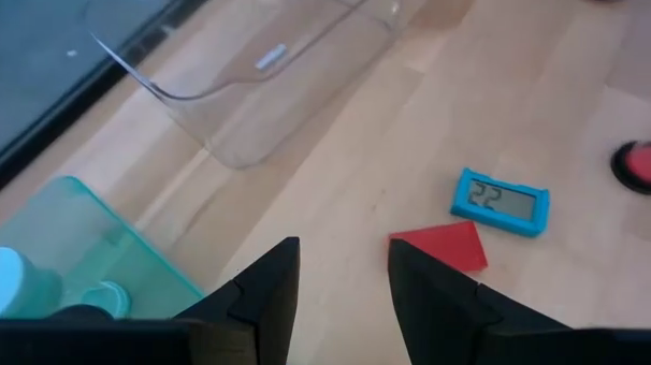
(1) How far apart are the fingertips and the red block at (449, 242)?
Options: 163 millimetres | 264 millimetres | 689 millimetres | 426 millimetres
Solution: 163 millimetres
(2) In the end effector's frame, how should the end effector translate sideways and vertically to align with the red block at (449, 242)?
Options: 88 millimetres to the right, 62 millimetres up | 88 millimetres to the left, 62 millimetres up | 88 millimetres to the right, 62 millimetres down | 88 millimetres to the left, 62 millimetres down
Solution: 88 millimetres to the right, 62 millimetres down
